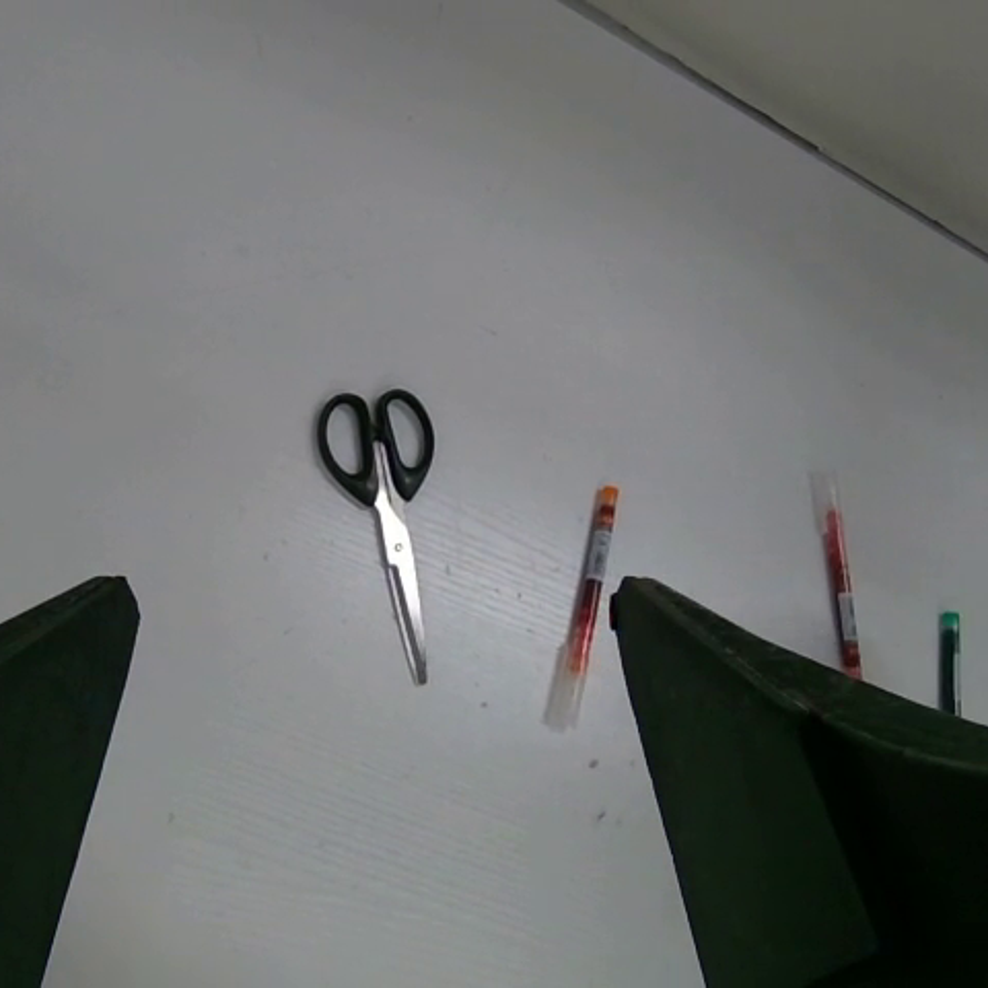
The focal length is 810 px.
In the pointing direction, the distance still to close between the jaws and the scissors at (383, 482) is 19.8 centimeters.
